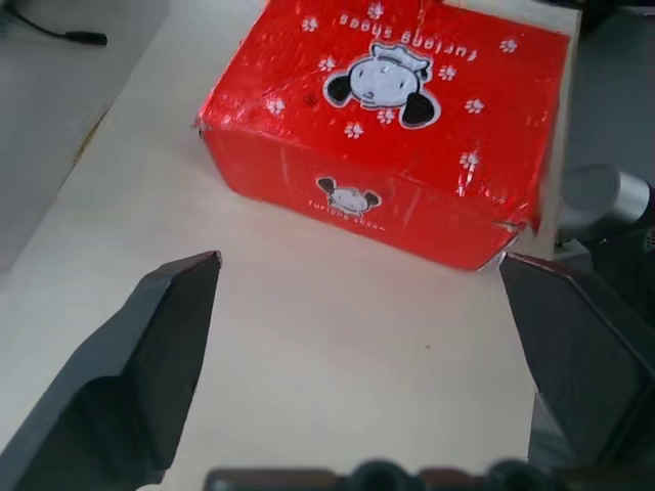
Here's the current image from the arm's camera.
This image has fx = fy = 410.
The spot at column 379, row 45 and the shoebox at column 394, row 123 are 5.9 centimeters apart.
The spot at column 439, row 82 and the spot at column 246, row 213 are 15.1 centimeters apart.
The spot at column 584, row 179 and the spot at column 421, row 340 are 32.8 centimeters apart.
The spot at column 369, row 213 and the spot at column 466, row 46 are 11.9 centimeters apart.
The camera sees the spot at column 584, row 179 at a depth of 44.8 centimeters.
